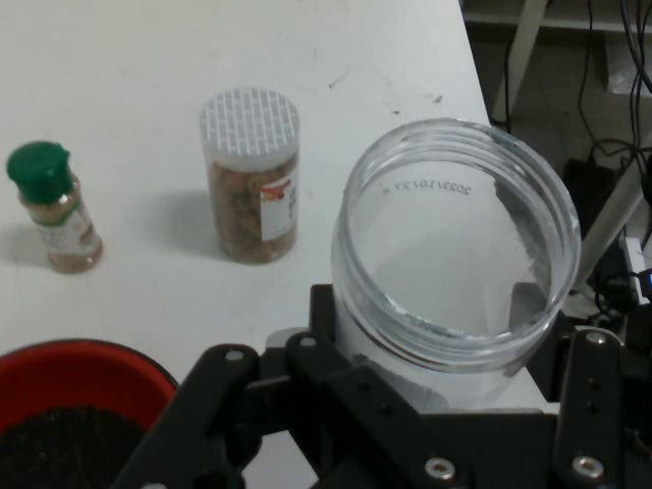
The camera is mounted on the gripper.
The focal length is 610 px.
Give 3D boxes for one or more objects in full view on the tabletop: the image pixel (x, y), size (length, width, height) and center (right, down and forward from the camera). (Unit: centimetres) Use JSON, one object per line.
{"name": "plastic jar of nuts", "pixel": [250, 136], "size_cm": [5.8, 5.7, 11.8], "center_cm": [-5.0, -4.1, 43.2]}
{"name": "green-capped spice bottle", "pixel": [48, 188], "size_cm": [3.4, 3.1, 10.0], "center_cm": [-17.8, -2.0, 42.0]}

